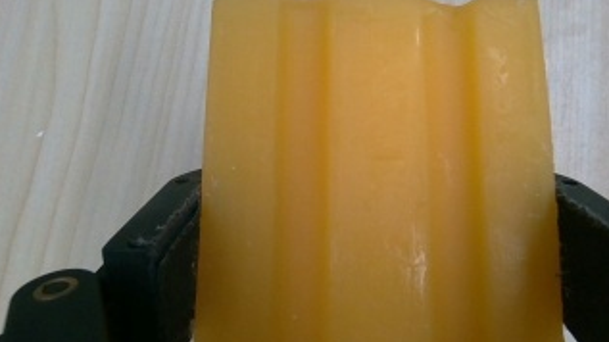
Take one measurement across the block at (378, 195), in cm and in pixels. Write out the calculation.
Actual span: about 6.5 cm
Opposite edges: (202, 195), (554, 195)
Span in pixels = 554 - 202 = 352 px
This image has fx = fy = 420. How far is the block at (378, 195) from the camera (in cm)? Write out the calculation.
Depth = focal length * actual span / span in pixels = 420 * 6.5 / 352 = 7.8 cm
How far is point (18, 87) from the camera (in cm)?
18.1
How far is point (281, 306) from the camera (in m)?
0.073
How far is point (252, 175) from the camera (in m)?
0.077
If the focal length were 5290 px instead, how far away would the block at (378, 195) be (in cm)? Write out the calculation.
Depth = focal length * actual span / span in pixels = 5290 * 6.5 / 352 = 97.7 cm
